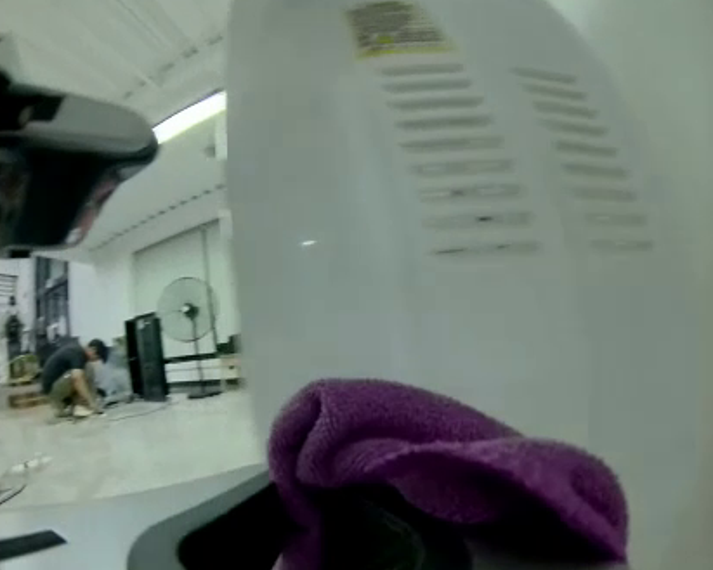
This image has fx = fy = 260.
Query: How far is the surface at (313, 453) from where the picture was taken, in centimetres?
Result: 7.6 centimetres.
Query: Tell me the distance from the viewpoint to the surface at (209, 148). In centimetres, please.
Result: 234.1 centimetres.
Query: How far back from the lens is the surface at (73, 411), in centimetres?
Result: 151.7 centimetres.
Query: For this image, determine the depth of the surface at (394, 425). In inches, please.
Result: 3.1 inches.
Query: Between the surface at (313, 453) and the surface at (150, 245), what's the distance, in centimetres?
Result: 507.9 centimetres.
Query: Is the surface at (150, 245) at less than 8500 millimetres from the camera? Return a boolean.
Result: True
